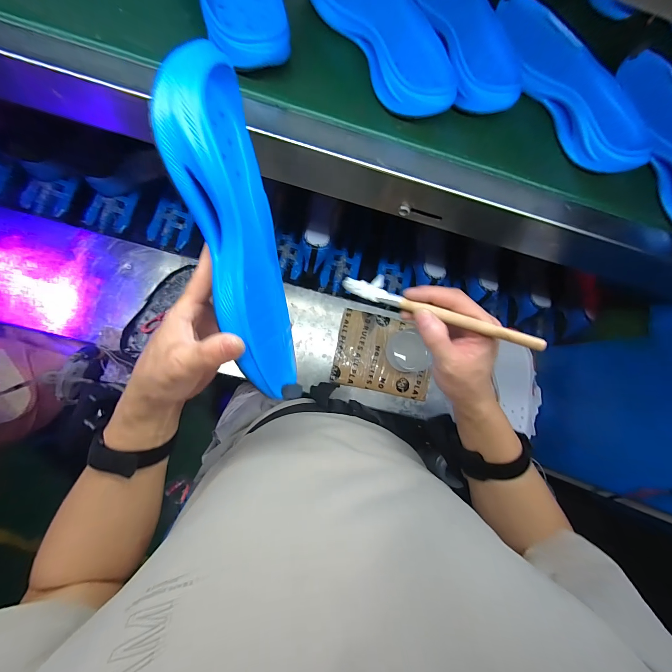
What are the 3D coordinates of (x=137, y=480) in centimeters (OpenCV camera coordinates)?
(-19.2, 14.0, 28.8)

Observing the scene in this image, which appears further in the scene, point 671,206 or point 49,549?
point 671,206

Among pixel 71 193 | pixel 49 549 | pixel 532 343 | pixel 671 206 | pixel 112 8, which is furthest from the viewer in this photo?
pixel 71 193

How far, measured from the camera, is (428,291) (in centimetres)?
27.8

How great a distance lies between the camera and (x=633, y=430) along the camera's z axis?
22.14 inches

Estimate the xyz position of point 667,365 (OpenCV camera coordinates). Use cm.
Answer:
(57.7, 5.1, 51.8)

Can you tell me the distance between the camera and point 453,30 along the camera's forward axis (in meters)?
0.352

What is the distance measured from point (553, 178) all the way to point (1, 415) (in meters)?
1.171

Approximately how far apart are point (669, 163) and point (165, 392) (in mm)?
661

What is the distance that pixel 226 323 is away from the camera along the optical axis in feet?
0.774

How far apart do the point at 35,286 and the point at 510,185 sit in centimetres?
91.4

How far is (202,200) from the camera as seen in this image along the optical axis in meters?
0.225

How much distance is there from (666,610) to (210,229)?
147.3cm

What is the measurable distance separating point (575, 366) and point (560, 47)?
2.147 ft

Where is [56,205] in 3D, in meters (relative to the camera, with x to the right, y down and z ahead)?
(-0.657, -0.307, 0.699)

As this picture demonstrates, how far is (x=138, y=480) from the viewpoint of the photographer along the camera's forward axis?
0.946 ft

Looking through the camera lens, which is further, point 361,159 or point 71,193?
point 71,193

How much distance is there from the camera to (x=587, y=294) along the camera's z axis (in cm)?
77.1

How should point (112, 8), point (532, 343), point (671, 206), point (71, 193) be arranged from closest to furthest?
point (532, 343)
point (112, 8)
point (671, 206)
point (71, 193)

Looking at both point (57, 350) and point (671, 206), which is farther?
point (57, 350)

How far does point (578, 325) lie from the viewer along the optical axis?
80.6 centimetres

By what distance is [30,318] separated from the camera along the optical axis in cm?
64.1

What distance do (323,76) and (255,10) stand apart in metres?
0.090
